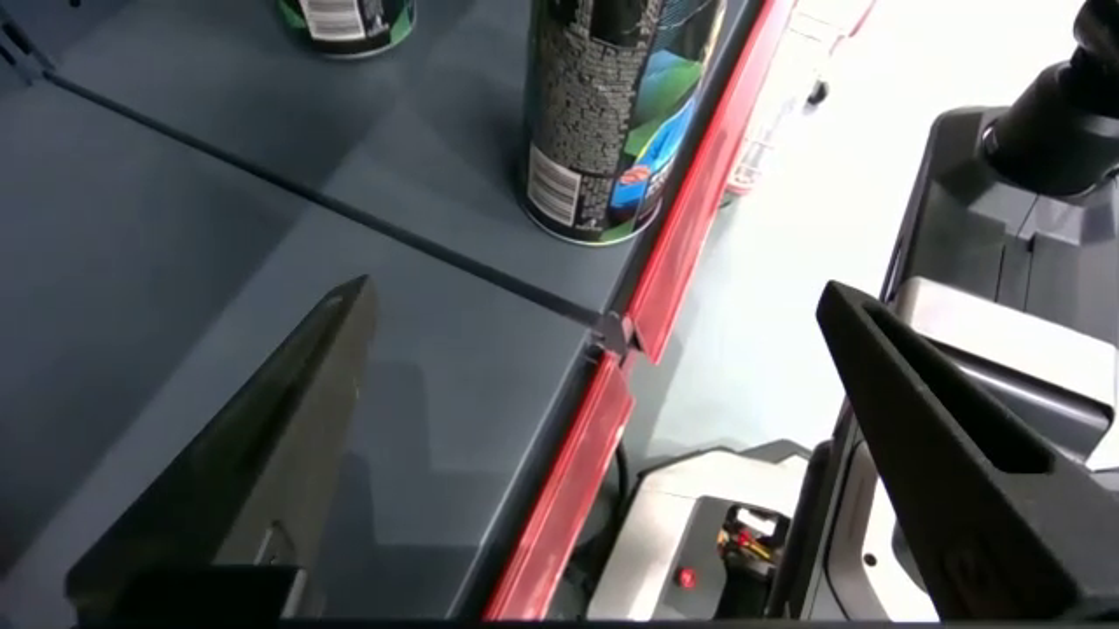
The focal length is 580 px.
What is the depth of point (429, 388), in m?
0.223
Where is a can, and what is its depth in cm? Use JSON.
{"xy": [619, 51], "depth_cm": 17.6}
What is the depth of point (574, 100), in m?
0.193
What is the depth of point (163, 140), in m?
0.264
